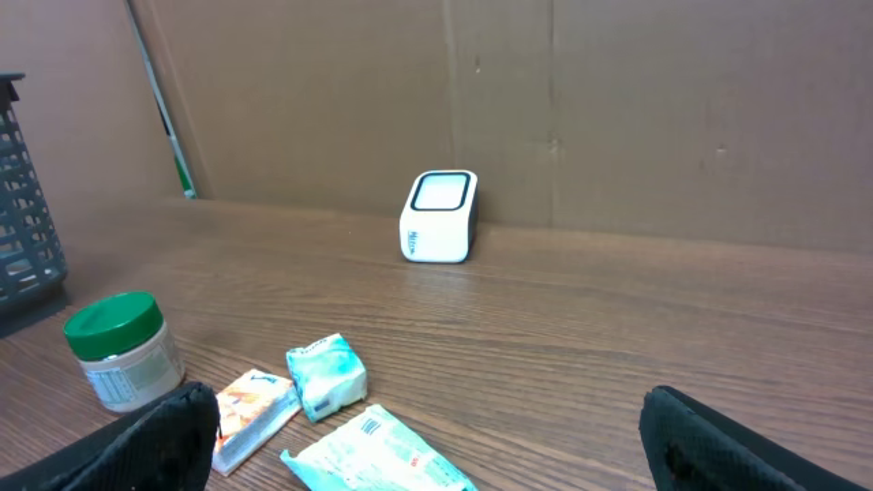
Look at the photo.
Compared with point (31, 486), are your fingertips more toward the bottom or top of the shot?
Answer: top
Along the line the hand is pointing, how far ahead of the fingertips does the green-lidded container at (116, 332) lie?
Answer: 8.3 inches
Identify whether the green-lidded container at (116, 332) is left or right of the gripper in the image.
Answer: left
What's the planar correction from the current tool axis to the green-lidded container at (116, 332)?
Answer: left 9.9 inches / down 5.4 inches
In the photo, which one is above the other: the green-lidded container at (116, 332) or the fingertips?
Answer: the green-lidded container at (116, 332)
